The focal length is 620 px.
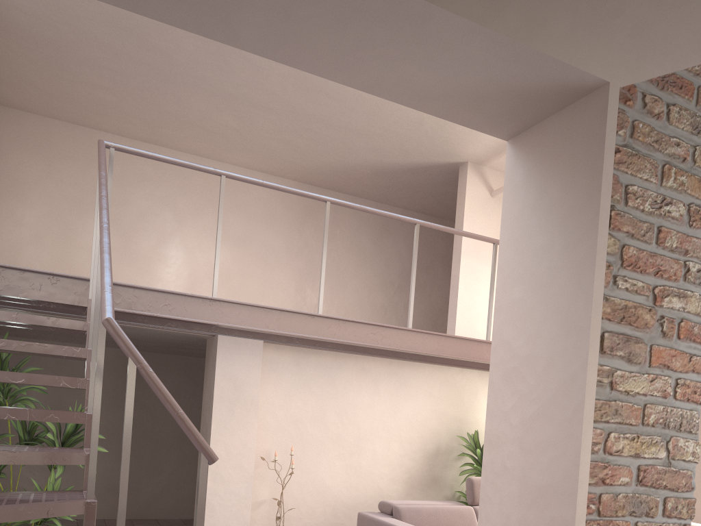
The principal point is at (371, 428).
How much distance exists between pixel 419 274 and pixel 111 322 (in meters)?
6.49

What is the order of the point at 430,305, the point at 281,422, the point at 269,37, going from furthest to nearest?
the point at 430,305
the point at 281,422
the point at 269,37

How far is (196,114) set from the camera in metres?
6.09

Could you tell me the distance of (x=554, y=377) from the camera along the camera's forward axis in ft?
5.26

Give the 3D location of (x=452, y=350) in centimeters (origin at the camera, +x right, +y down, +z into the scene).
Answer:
(75, -73, 573)

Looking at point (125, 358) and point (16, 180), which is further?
point (125, 358)

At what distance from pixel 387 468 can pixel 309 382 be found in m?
1.20

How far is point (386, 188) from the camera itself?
25.0 feet

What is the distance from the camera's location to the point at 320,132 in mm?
6268

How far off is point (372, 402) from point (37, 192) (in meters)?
4.08

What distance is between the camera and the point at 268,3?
130 centimetres

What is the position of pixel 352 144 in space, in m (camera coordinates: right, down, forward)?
(-0.20, -2.97, 6.48)

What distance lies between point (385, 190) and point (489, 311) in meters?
2.74

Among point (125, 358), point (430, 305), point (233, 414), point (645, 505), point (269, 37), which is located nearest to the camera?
point (269, 37)

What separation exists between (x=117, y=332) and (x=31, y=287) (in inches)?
89.3

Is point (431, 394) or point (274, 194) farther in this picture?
point (274, 194)

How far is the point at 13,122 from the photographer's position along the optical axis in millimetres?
6258

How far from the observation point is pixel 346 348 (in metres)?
6.01

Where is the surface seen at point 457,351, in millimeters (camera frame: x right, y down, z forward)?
(800, -717, 5764)

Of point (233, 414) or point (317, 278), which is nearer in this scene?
point (233, 414)

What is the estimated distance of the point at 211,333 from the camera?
5.40 meters

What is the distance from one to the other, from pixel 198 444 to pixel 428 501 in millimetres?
3313

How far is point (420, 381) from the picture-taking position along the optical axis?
6.42m
